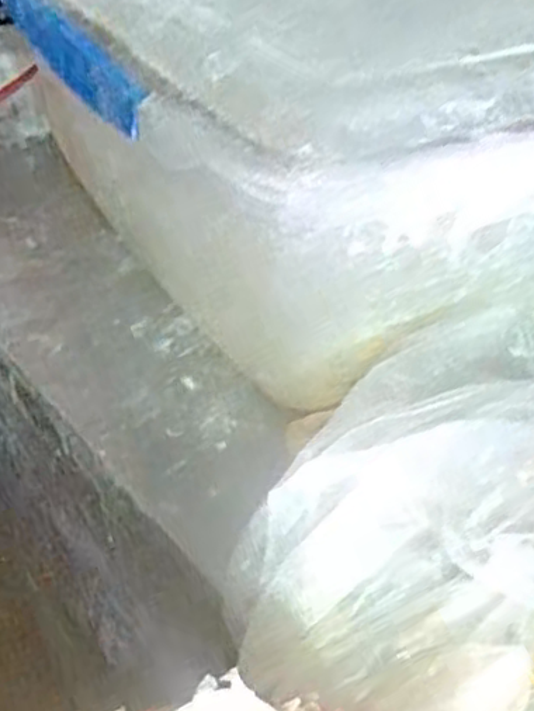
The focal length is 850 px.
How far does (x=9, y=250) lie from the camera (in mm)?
544

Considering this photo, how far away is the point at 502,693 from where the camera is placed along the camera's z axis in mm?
276

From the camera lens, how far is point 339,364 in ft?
1.335

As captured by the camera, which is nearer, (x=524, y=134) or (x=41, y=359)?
(x=524, y=134)

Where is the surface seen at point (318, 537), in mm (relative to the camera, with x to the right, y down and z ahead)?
(19, 68, 316)

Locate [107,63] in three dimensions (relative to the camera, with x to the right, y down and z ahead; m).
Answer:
(-0.075, -0.138, 0.414)

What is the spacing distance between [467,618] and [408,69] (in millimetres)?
232

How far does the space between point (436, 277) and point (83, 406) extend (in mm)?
185

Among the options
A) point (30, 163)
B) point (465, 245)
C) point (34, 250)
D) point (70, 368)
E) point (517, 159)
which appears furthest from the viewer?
point (30, 163)

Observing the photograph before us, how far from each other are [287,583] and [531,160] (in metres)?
0.199

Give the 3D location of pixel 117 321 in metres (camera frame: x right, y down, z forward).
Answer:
(-0.082, -0.019, 0.482)

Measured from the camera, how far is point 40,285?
506 millimetres

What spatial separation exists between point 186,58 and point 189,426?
171 mm

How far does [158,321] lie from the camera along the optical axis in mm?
484

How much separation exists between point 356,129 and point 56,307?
225 millimetres

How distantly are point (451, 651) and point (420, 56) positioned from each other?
25.5 cm

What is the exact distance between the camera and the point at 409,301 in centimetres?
39.5

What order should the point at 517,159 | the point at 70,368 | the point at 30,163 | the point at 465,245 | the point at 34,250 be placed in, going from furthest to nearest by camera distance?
the point at 30,163 → the point at 34,250 → the point at 70,368 → the point at 465,245 → the point at 517,159

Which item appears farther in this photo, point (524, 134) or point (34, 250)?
point (34, 250)

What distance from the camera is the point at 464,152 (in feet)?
1.109

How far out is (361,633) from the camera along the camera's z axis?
0.305 metres

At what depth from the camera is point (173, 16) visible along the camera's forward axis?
424 millimetres

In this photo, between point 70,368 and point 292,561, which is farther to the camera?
point 70,368
